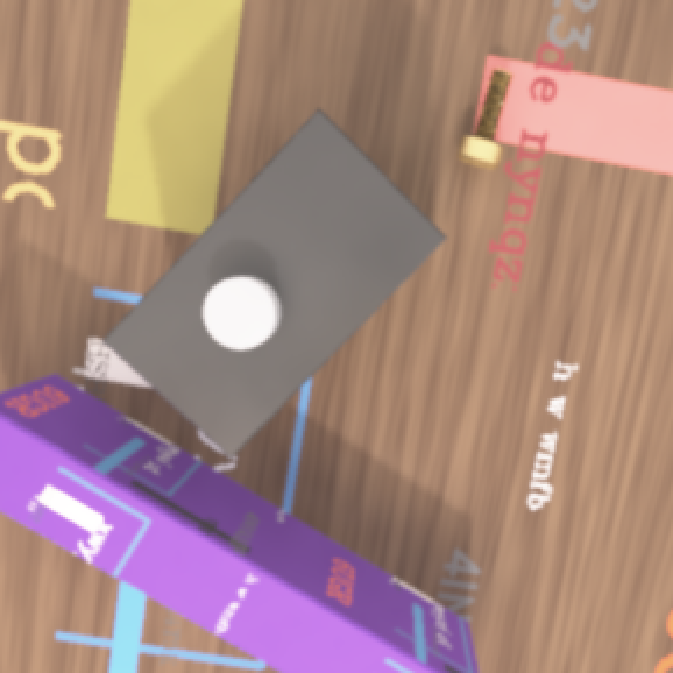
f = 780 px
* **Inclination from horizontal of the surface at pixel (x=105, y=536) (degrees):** 0 deg
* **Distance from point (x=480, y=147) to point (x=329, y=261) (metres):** 0.067 m
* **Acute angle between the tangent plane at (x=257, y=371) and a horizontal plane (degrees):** 0 deg
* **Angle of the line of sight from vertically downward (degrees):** 7 deg
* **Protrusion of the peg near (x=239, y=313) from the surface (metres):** 0.008 m
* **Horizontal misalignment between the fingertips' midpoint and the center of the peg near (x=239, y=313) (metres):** 0.038 m
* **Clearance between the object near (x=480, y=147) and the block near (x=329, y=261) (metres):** 0.021 m
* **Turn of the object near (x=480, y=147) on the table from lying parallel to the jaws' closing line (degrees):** 75 deg
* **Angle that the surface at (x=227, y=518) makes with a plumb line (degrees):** 0 deg
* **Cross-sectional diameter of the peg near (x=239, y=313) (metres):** 0.014 m
